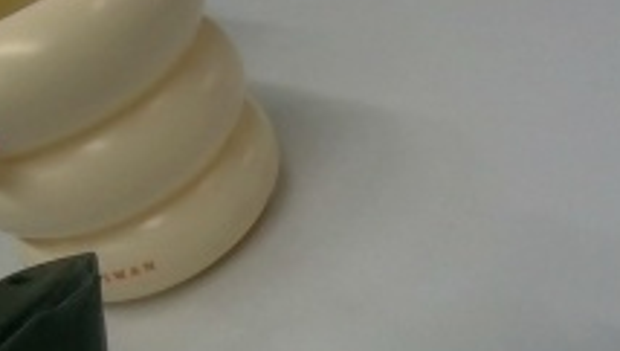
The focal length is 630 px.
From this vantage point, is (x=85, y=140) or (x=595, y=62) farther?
(x=595, y=62)

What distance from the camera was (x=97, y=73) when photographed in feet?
0.545

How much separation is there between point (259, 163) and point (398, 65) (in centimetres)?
9.6

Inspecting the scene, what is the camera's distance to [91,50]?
16.4 centimetres

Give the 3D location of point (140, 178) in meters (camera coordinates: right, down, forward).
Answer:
(-0.048, 0.001, 0.183)

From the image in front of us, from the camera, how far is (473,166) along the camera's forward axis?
0.215 metres

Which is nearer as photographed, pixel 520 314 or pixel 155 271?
pixel 520 314

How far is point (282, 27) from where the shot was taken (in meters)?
0.348

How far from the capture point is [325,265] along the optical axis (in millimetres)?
203

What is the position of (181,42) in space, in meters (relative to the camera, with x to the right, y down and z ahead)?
(-0.035, -0.036, 0.182)

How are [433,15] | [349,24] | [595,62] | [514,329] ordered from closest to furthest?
1. [514,329]
2. [595,62]
3. [433,15]
4. [349,24]

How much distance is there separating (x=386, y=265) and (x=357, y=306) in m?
0.017

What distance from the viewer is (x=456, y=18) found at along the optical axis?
295 millimetres

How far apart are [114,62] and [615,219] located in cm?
14.5

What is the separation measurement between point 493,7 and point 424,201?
0.127 m

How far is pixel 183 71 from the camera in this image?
18.6 cm

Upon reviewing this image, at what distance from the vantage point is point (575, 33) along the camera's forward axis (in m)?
0.255
